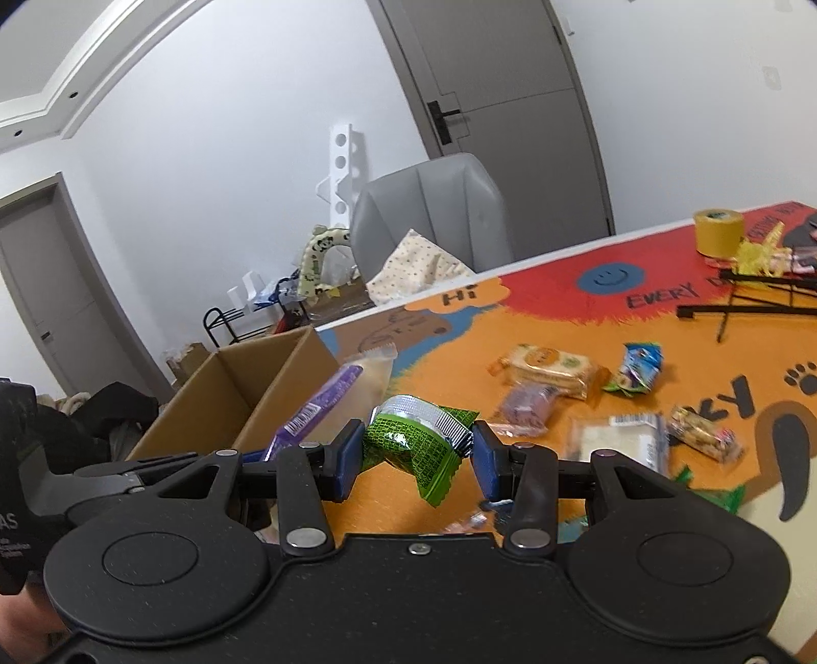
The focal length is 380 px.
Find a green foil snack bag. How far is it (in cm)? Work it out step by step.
Pixel: (424, 439)
Edges: (373, 416), (460, 462)
Size in the image = sqrt((460 - 373)^2 + (462 - 416)^2) = 98 px
Real size: about 3.6 cm
Distance = focal length * real size / size in the image = 380 * 3.6 / 98 = 14.0 cm
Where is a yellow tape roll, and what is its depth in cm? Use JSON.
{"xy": [719, 229], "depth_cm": 36.8}
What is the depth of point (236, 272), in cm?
213.3
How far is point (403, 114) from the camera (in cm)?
166.2
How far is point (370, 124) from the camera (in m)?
1.692
